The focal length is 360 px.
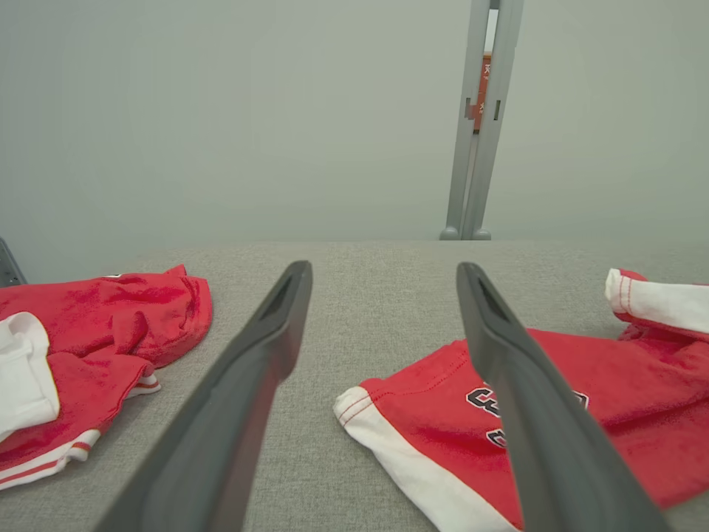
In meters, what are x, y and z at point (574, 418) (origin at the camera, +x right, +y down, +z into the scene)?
(0.038, 0.026, 0.060)

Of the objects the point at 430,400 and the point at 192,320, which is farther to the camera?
the point at 192,320

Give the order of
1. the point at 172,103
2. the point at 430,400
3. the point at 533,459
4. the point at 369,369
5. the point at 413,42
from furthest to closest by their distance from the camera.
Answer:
1. the point at 172,103
2. the point at 413,42
3. the point at 369,369
4. the point at 430,400
5. the point at 533,459

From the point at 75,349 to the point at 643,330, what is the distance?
16.20 inches

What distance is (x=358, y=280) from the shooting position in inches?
14.61

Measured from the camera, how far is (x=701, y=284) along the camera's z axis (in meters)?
0.357

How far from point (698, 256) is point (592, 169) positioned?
1.024 ft

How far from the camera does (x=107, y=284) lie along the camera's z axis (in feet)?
1.057

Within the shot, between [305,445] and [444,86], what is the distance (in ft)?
1.991

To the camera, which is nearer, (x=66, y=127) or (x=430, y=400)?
(x=430, y=400)

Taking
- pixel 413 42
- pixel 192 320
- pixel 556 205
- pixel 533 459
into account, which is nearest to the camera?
pixel 533 459

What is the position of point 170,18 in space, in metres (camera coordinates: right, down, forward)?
(-0.294, -0.398, 0.566)

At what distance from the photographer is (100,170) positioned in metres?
0.698

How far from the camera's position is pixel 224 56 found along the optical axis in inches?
23.41

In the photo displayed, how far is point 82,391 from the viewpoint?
9.55 inches

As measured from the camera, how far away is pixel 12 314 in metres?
0.286

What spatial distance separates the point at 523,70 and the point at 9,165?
38.29 inches

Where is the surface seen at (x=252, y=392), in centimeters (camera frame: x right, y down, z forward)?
(-1.9, 2.4, 7.1)

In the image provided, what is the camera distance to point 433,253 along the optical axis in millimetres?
423

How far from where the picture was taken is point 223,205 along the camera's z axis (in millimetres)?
735

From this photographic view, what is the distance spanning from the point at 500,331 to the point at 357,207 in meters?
0.671

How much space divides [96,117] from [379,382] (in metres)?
0.716

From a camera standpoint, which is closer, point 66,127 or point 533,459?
point 533,459
